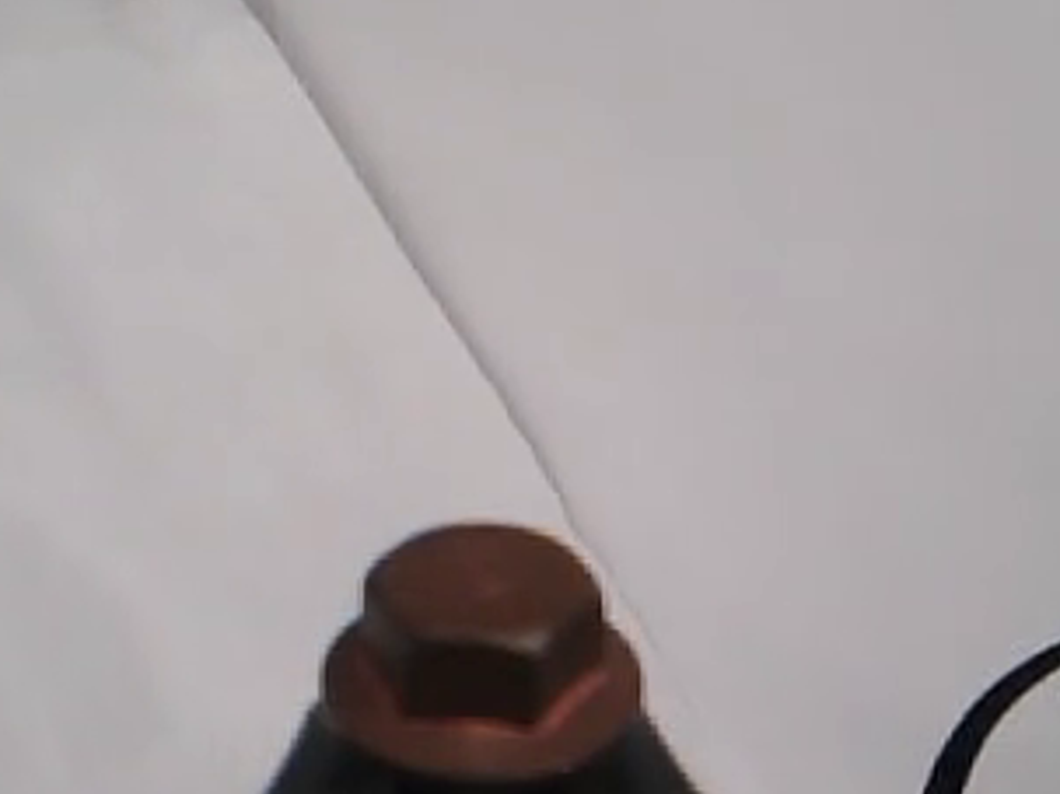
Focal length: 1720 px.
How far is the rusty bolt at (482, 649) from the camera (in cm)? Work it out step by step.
Actual span ≈ 1.6 cm
Endpoints: (482, 526), (482, 778)
Span in pixels = 778 − 526 = 252 px
Distance = focal length × actual span ÷ span in pixels = 1720 × 1.6 ÷ 252 = 10.9 cm
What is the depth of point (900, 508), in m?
0.725
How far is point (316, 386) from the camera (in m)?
0.699
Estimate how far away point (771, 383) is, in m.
0.744
